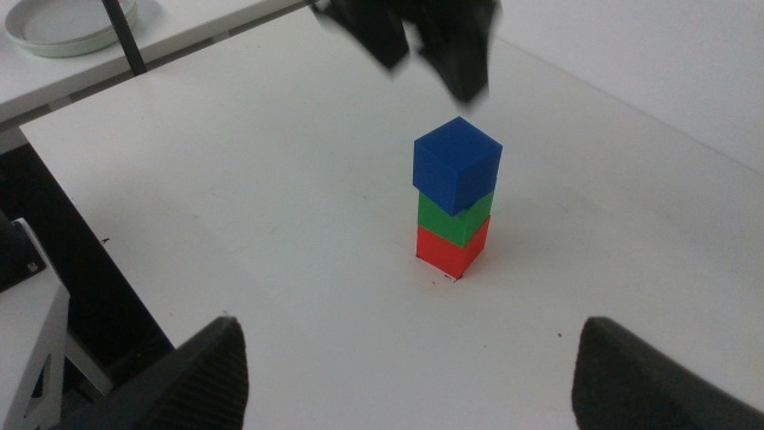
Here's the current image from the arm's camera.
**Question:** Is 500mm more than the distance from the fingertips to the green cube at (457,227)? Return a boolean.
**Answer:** True

